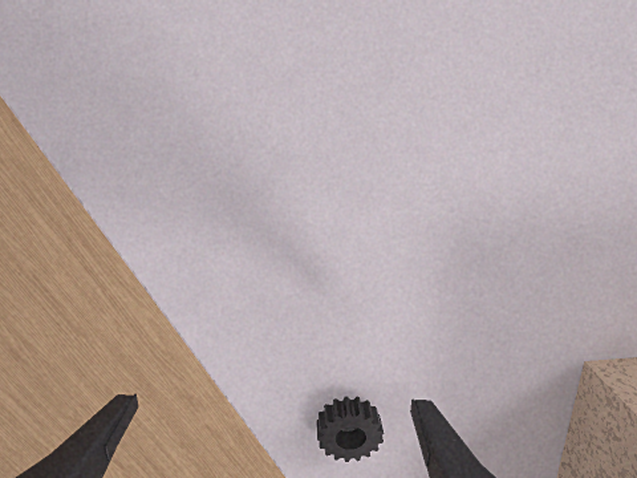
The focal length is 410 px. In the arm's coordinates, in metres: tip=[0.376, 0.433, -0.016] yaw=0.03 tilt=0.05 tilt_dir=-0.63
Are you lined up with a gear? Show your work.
Gear: pixel (353, 438)
Spot straight below the gripper: (278, 337)
Offset right in the image: about 0.031 m
Offset up in the image: about -0.048 m
Image right, in the arm's axes = (cos(yaw), sin(yaw)) = (cos(0.03), sin(0.03)) = (1.000, 0.030)
Image up, in the arm's axes = (-sin(yaw), cos(yaw)) = (-0.030, 1.000)
Move = offset right * image right + offset up * image up = 0.031 * (1.000, 0.030) + (-0.048) * (-0.030, 1.000) = (0.032, -0.047) m
New position = tip + move = (0.376, 0.433) + (0.032, -0.047) = (0.408, 0.386) m
Distance to move = sqrt(0.032^2 + (-0.047)^2) = 0.057 m
Lined up (within 0.02 m)? 0.057 >= 0.02, so no
